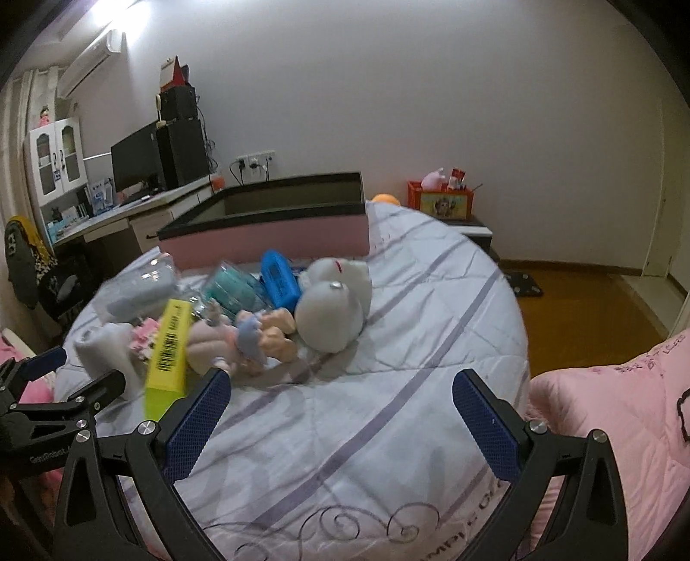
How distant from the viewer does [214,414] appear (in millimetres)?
92

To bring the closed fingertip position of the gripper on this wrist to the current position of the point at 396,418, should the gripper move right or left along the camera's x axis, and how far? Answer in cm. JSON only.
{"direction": "right", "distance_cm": 2.9}

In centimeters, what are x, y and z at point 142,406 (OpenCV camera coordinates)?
(-13.6, 7.7, 13.5)

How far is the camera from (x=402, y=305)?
209mm

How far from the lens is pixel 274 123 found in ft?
3.987

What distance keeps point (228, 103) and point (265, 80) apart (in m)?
0.255

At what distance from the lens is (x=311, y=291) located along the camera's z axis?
16.5 cm

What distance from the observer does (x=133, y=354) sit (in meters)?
0.155

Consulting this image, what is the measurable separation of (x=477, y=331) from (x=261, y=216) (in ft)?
0.792

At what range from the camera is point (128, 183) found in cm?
123.6

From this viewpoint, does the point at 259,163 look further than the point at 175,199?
Yes

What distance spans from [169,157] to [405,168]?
4.162 feet

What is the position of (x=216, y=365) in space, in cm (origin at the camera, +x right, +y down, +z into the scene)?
(-7.3, 4.1, 14.2)

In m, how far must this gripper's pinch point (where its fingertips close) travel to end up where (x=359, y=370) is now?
0.034

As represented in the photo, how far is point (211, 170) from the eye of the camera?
136.3 centimetres

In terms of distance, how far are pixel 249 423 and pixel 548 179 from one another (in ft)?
6.416

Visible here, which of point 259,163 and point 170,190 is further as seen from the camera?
point 259,163

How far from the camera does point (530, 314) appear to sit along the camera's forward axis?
1.180 m

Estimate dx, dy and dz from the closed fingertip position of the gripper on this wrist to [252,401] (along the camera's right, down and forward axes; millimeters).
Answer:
(-53, 27, 16)

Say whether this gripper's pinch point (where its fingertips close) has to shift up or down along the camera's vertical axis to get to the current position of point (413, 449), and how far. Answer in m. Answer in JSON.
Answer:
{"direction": "down", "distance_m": 0.039}

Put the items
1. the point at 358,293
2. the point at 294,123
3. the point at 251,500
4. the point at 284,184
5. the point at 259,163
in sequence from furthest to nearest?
the point at 259,163
the point at 294,123
the point at 284,184
the point at 358,293
the point at 251,500

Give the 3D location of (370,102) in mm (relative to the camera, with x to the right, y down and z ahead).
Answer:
(164, -1020, 1122)

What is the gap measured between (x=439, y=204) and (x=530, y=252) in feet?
2.997

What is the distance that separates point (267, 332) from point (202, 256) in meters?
0.219

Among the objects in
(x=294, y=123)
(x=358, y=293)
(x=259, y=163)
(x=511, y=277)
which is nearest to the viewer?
(x=358, y=293)

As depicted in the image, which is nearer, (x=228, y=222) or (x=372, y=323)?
(x=372, y=323)

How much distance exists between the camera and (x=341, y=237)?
28.6 centimetres
